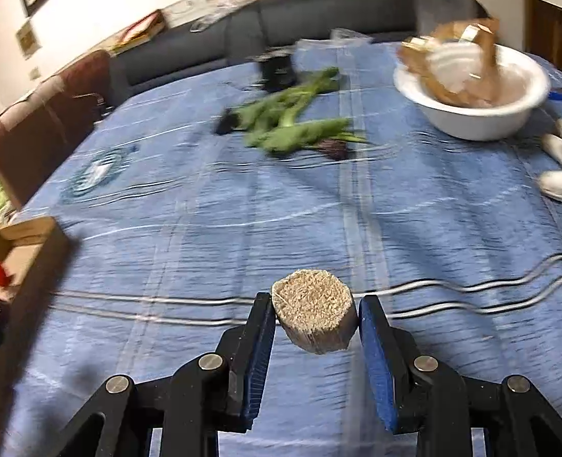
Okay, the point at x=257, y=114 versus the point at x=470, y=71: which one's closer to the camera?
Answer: point at x=470, y=71
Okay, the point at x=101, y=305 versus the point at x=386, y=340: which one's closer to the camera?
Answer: point at x=386, y=340
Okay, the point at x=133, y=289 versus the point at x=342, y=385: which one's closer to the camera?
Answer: point at x=342, y=385
